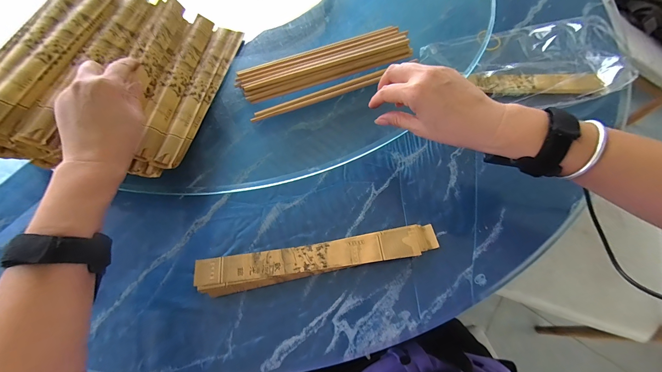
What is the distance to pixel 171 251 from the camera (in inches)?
13.94

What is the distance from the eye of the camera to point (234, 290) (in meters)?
0.323

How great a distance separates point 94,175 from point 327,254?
0.243 meters

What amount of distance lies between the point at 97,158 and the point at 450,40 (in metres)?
0.522

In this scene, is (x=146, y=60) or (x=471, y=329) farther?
(x=471, y=329)

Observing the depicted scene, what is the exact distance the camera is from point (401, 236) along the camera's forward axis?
0.337 metres

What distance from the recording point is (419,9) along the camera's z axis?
49.9 cm

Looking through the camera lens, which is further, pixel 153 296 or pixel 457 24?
pixel 457 24

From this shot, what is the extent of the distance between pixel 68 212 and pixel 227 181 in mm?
174

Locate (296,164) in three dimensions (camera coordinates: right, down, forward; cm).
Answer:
(-5.2, -3.2, 41.2)

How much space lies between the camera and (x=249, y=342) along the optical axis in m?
0.309

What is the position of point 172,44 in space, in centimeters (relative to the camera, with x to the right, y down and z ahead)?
(-23.4, -21.0, 41.2)

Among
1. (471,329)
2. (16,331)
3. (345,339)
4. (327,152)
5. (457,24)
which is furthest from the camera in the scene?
(471,329)

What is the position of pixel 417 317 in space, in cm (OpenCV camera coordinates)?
(9.7, 14.9, 31.4)

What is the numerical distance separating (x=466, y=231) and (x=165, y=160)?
39.1cm

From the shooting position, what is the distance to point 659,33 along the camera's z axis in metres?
0.899

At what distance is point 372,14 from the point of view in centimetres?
49.3

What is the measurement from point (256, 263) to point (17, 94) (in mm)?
321

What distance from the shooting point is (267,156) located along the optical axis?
0.410 meters

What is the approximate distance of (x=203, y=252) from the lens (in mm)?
353

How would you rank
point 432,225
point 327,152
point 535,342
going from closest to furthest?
1. point 432,225
2. point 327,152
3. point 535,342

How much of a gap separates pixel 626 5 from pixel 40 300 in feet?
5.188

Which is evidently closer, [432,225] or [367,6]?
[432,225]
